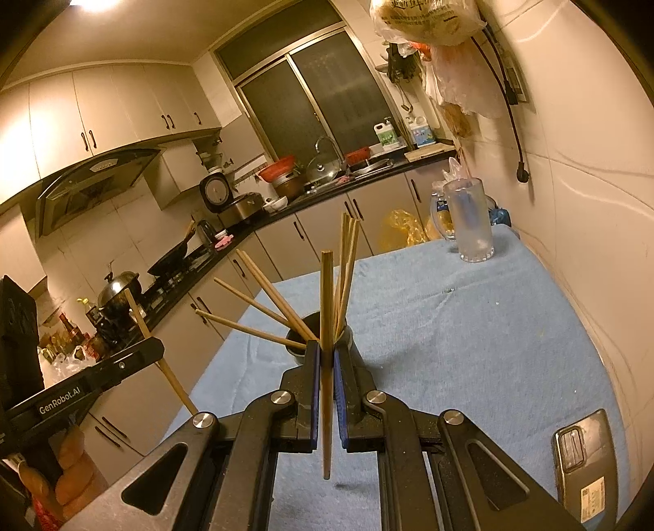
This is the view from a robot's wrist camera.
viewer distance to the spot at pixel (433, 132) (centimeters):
137.1
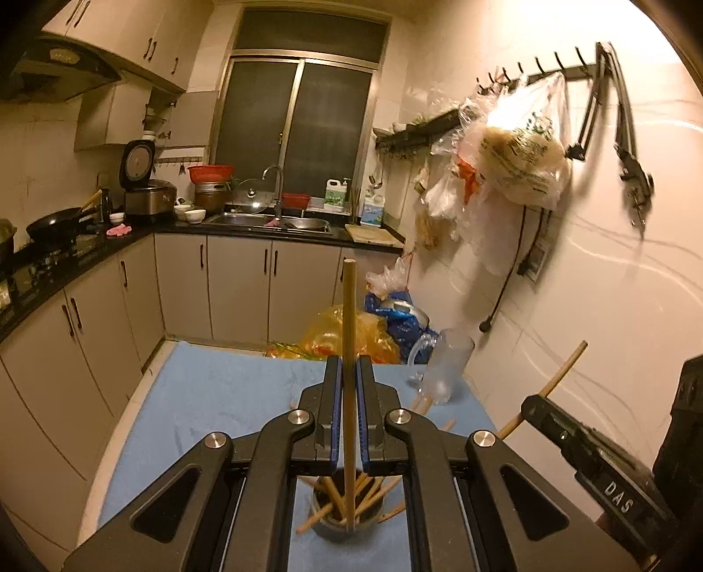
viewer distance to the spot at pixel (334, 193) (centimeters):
179.8
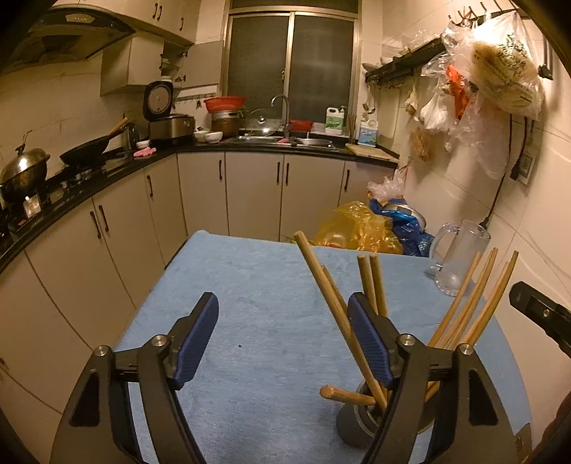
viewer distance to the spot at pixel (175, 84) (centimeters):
138.8
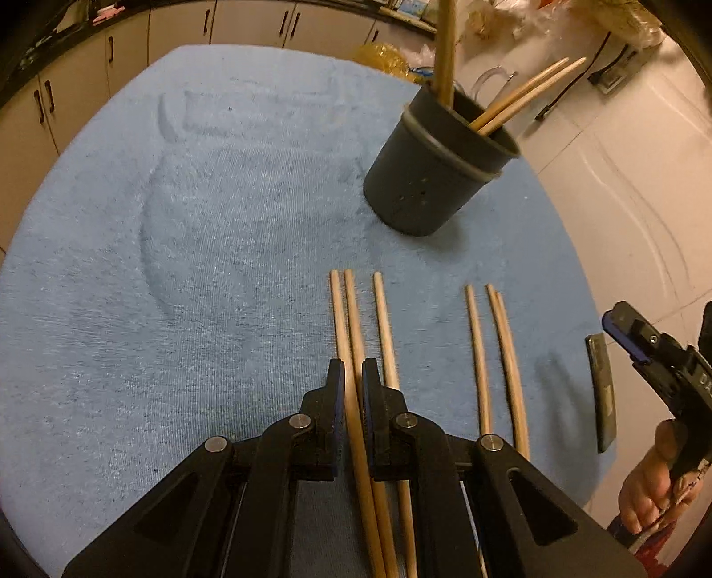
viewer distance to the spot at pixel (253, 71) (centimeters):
24.8
